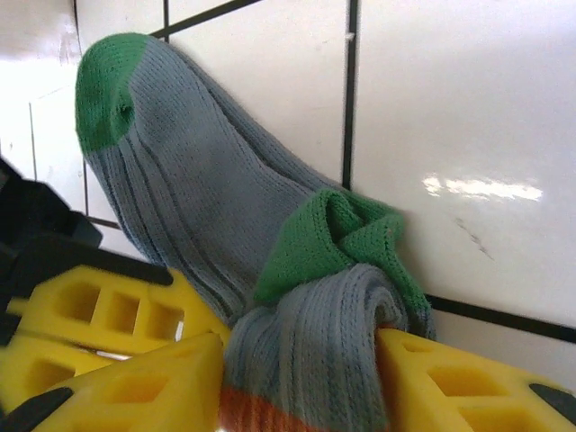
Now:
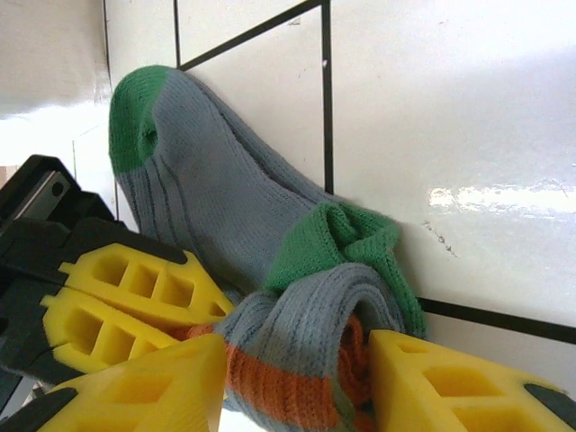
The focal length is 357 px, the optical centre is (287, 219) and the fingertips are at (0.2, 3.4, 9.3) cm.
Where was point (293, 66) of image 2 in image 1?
[310, 36]
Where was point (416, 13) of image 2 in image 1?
out of view
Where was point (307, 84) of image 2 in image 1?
[326, 59]
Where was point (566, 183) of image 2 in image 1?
out of view
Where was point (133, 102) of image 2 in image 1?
[104, 73]
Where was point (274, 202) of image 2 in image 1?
[271, 191]
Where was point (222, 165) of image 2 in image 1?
[212, 147]
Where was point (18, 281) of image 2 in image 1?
out of view
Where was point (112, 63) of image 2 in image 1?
[81, 16]
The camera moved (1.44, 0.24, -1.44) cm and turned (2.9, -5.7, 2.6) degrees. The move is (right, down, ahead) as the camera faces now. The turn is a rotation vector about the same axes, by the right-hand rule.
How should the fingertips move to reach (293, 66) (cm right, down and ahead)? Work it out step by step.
Same point in image 1: (310, 36)
Lens distortion: small
Without the rotation = (310, 36) rotated by (-2.9, 5.7, -2.6) degrees = (337, 55)
Parallax in x = 337 - 293 = 44 px
Pixels from centre = 337 - 287 = 50 px
Depth = (focal length * move right - pixels from centre * move ahead) / parallax = (357 * 1.44 - 50 * (-1.44)) / 44 = (514.08 - (-72)) / 44 = 586.08 / 44 = 13.3 cm
Right of the camera = (x - centre x) * depth / focal length = (293 - 287) * 13.3 / 357 = 0.2 cm
Down from the camera = (y - centre y) * depth / focal length = (66 - 219) * 13.3 / 357 = -5.7 cm
Offset = (right, down, depth) - fingertips = (0.2, -5.7, 13.3) - (0.2, 3.4, 9.3) = (0.0, -9.1, 4.0) cm
Is that point where the fingertips would close? no
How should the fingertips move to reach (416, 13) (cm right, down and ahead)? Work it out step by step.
Same point in image 1: out of view, so can't triangulate
Depth by eye ≈ 9.9 cm
Right of the camera = (x - centre x) * depth / focal length = (416 - 287) * 9.9 / 357 = 3.6 cm
Down from the camera = (y - centre y) * depth / focal length = (13 - 219) * 9.9 / 357 = -5.7 cm
Offset = (right, down, depth) - fingertips = (3.6, -5.7, 9.9) - (0.2, 3.4, 9.3) = (3.4, -9.1, 0.6) cm
Is that point where the fingertips would close? no
